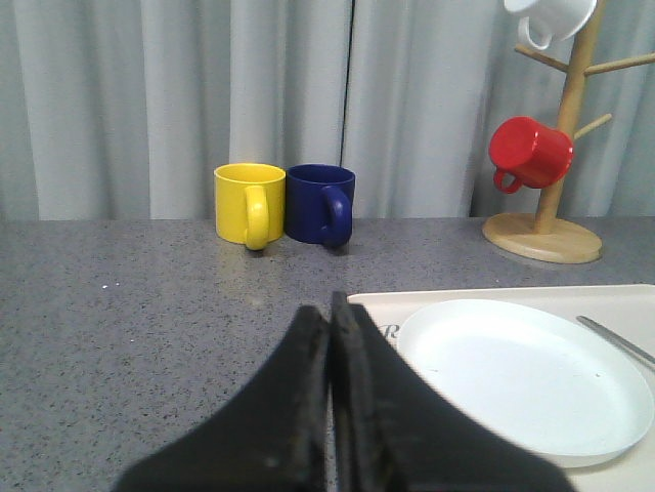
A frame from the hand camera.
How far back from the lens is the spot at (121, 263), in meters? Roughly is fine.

About 0.55 meters from the camera.

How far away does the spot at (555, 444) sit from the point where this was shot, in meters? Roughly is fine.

0.34 meters or so.

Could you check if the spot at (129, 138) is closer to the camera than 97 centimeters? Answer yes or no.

yes

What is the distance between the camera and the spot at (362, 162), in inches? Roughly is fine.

Maybe 27 inches.

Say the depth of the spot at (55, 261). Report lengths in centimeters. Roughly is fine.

I'd say 55 centimeters.

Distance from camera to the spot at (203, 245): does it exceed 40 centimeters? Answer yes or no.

yes

